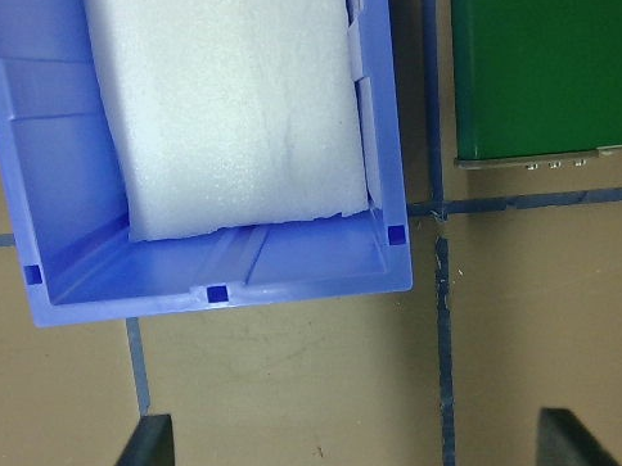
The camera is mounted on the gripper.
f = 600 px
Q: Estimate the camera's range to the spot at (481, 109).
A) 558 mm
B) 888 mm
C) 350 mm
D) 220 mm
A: C
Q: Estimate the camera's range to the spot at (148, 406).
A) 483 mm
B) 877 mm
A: A
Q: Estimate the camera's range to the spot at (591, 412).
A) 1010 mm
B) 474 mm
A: B
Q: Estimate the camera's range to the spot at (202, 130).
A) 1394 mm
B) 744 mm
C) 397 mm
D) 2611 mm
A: C
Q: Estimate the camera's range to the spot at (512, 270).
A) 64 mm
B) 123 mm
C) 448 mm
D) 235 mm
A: C
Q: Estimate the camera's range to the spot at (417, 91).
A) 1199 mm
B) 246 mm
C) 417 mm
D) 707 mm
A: C
